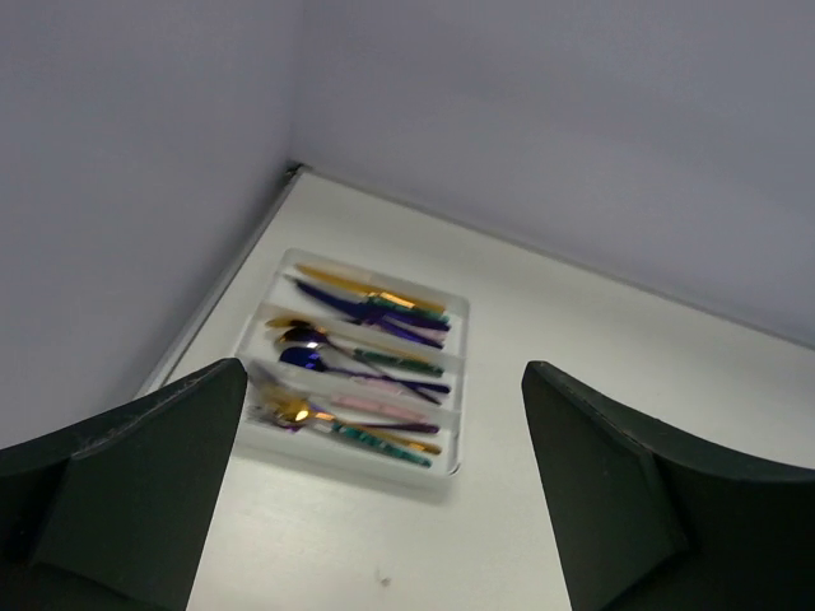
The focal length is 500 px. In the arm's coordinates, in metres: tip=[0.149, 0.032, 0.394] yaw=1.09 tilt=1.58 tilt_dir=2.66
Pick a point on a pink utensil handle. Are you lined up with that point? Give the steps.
Pink utensil handle: at (369, 406)
Going straight down, the gripper lands at: (296, 604)
Gap right in the picture ≈ 0.056 m
Gap up in the picture ≈ 0.200 m
Picture right, in the arm's axes = (cos(yaw), sin(yaw)) = (cos(1.09), sin(1.09)) = (0.462, 0.887)
Picture up, in the arm's axes = (-sin(yaw), cos(yaw)) = (-0.887, 0.462)
Move = gap right * picture right + gap up * picture up = 0.056 * (0.462, 0.887) + 0.200 * (-0.887, 0.462) = (-0.152, 0.142) m
New position = tip + move = (0.149, 0.032) + (-0.152, 0.142) = (-0.003, 0.174) m
Length of the move = sqrt((-0.152)^2 + 0.142^2) = 0.208 m
Lined up (within 0.02 m)? 0.208 >= 0.02, so no
